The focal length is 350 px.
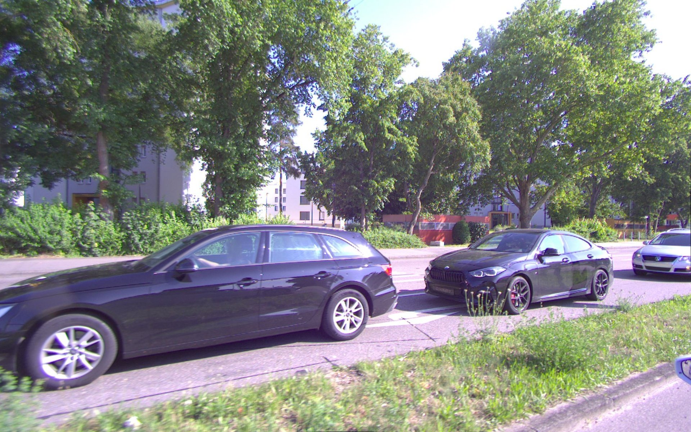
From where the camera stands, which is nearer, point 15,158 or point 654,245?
point 654,245

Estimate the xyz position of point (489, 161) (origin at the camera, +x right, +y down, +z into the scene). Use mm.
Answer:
(11576, -4471, 28938)

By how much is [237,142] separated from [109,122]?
5119 millimetres

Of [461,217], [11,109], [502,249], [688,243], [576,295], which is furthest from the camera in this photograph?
[461,217]

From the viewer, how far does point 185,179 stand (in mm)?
30413

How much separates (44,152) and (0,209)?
3121 mm

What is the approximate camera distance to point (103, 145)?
15.0 meters

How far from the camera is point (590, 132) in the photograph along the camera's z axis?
27.2m

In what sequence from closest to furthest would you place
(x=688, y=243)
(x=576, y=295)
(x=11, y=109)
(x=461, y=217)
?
1. (x=576, y=295)
2. (x=688, y=243)
3. (x=11, y=109)
4. (x=461, y=217)

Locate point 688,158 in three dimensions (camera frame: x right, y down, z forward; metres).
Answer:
(36.44, -6.21, 37.90)

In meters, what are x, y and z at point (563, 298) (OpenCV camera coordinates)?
(4.27, 1.53, 7.04)

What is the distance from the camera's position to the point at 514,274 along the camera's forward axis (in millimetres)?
6051

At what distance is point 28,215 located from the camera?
13049 mm

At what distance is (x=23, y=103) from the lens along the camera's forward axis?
54.0 ft

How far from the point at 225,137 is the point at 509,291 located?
1455cm

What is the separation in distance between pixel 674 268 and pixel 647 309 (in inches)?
263

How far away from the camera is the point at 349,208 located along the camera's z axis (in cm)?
3446

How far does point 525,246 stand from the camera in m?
6.86

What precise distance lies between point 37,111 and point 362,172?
17938mm

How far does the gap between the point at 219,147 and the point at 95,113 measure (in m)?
4.64

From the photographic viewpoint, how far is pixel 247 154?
17448 millimetres

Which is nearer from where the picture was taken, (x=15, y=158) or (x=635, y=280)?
(x=635, y=280)

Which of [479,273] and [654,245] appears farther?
[654,245]
